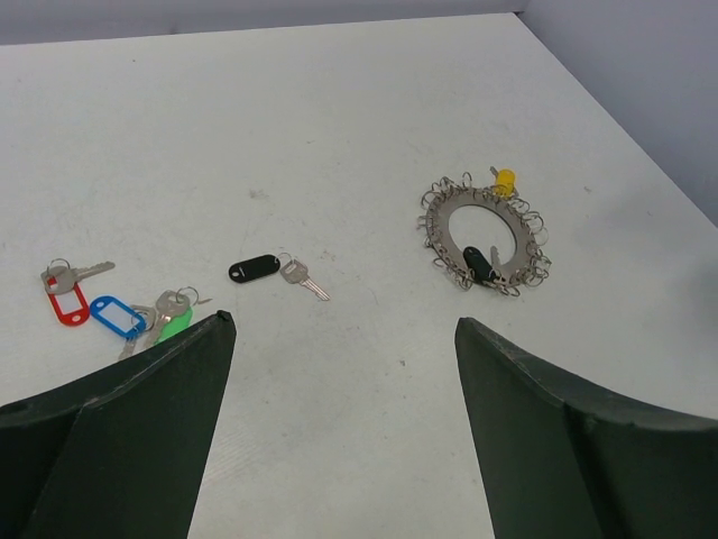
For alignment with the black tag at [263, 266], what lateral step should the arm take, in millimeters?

Around 85 mm to the left.

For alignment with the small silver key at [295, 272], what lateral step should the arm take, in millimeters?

Around 56 mm to the left.

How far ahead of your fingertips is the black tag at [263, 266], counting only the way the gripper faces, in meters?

0.182 m from the fingertips.

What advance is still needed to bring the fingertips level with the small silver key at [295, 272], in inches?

Approximately 7.3 in.

